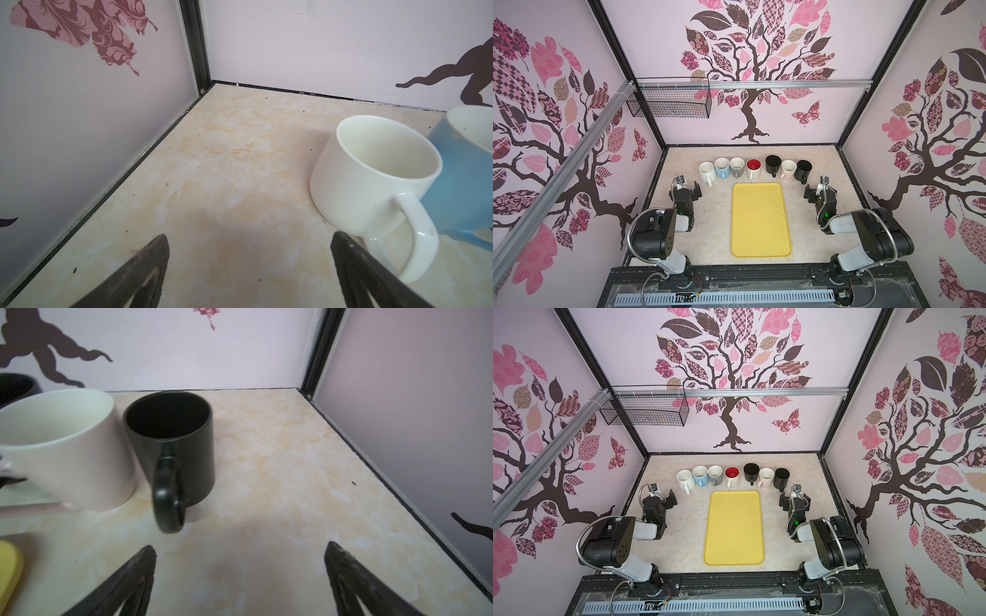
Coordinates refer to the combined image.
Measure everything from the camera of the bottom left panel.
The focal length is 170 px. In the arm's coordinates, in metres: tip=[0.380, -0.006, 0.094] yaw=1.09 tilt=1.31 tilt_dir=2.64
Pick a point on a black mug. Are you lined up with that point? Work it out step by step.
Black mug: at (173, 446)
Spot straight below the gripper: (230, 593)
Offset right in the picture ≈ -0.054 m
Offset up in the picture ≈ 0.073 m
Picture right, in the arm's axes = (cos(yaw), sin(yaw)) = (cos(1.09), sin(1.09)) = (0.462, 0.887)
Picture up, in the arm's axes = (-sin(yaw), cos(yaw)) = (-0.887, 0.462)
Move = offset right × picture right + offset up × picture up = -0.054 × (0.462, 0.887) + 0.073 × (-0.887, 0.462) = (-0.090, -0.014) m
Target = tip + move = (0.380, -0.006) + (-0.090, -0.014) = (0.290, -0.020) m
Distance to move = √((-0.090)² + (-0.014)²) = 0.091 m
Lined up (within 0.02 m)? 0.091 ≥ 0.02, so no
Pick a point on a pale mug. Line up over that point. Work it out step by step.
Pale mug: at (67, 452)
Spot straight below the gripper: (230, 593)
Offset right in the picture ≈ -0.126 m
Offset up in the picture ≈ 0.060 m
Picture right, in the arm's axes = (cos(yaw), sin(yaw)) = (cos(1.09), sin(1.09)) = (0.462, 0.887)
Picture up, in the arm's axes = (-sin(yaw), cos(yaw)) = (-0.887, 0.462)
Move = offset right × picture right + offset up × picture up = -0.126 × (0.462, 0.887) + 0.060 × (-0.887, 0.462) = (-0.111, -0.084) m
Target = tip + move = (0.380, -0.006) + (-0.111, -0.084) = (0.269, -0.090) m
Distance to move = √((-0.111)² + (-0.084)²) = 0.139 m
Lined up to begin with (within 0.02 m)? 0.139 ≥ 0.02, so no
